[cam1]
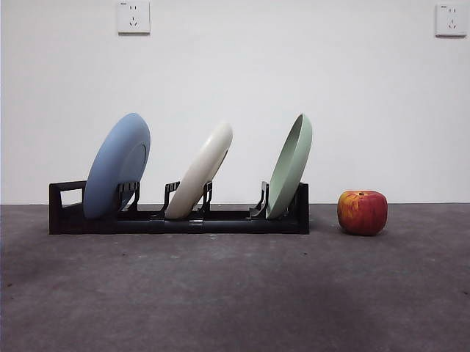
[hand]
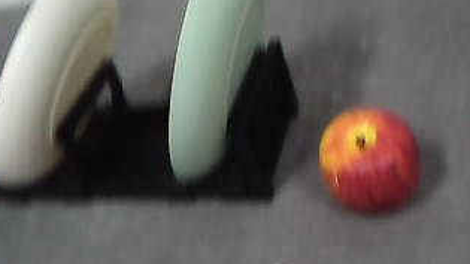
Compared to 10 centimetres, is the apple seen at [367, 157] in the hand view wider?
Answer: no
